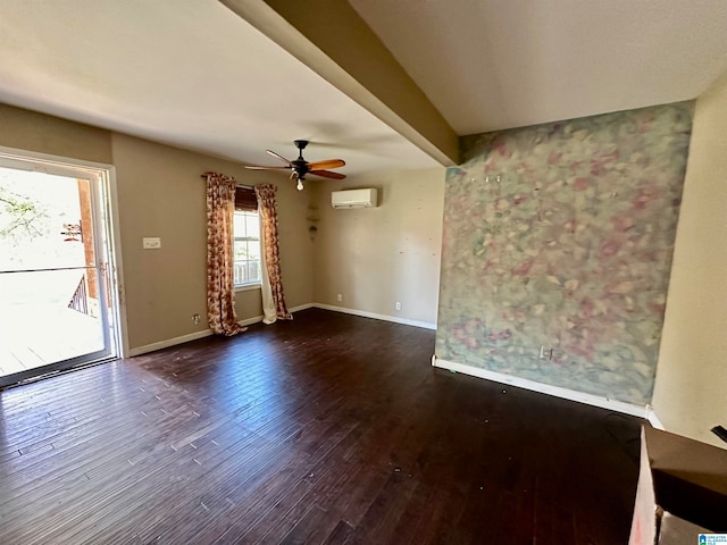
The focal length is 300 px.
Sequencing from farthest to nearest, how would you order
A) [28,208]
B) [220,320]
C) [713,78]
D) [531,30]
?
[220,320] > [28,208] > [713,78] > [531,30]

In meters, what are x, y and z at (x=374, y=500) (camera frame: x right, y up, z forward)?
(0.06, -1.26, 1.67)

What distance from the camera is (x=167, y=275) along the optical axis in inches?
151

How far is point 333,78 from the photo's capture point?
1479 mm

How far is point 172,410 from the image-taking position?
2461 mm

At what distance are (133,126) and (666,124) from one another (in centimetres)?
463

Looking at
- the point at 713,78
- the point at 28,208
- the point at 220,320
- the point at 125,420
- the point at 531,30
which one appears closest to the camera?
the point at 531,30

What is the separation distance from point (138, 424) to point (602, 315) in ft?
12.6

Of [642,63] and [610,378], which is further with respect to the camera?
[610,378]

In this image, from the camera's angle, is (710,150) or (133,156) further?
(133,156)

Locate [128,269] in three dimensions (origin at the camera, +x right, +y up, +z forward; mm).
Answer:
(-2702, 33, 3469)

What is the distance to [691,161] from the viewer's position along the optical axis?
2162 millimetres

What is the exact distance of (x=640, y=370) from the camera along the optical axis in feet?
8.15

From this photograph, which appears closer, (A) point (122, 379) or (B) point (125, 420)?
(B) point (125, 420)

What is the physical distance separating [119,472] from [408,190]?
4.49 meters

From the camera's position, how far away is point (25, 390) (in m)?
2.70

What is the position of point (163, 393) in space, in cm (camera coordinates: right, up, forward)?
(-181, -109, 271)

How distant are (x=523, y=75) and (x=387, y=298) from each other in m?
3.78

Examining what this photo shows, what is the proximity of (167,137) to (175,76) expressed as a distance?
1.68m

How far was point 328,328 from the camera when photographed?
15.6ft

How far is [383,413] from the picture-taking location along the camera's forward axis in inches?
98.5

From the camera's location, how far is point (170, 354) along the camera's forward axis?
358 centimetres

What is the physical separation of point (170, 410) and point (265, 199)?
3344 millimetres
